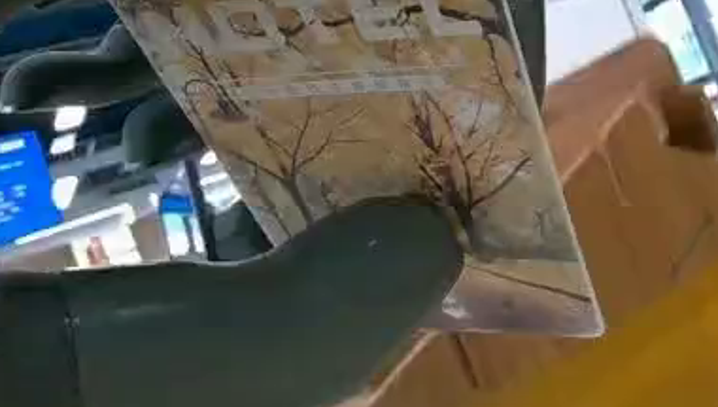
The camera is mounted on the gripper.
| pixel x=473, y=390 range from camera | 8.8 in. |
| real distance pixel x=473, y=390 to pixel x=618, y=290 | 2.2 in. |
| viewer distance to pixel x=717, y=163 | 9.9 in. |
